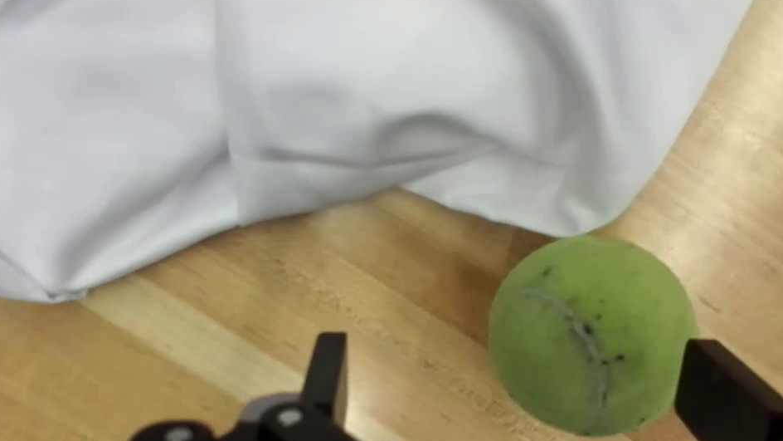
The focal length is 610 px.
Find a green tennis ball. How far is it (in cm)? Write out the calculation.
Pixel: (591, 311)
Endpoints: (556, 426), (622, 242)
Size in pixels = √((622 − 556)² + (426 − 242)²) = 195 px
True size ≈ 5.8 cm
Depth = focal length × true size ÷ size in pixels = 610 × 5.8 ÷ 195 = 18.1 cm
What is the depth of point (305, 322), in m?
0.25
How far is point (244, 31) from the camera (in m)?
0.18
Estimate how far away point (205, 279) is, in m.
0.25
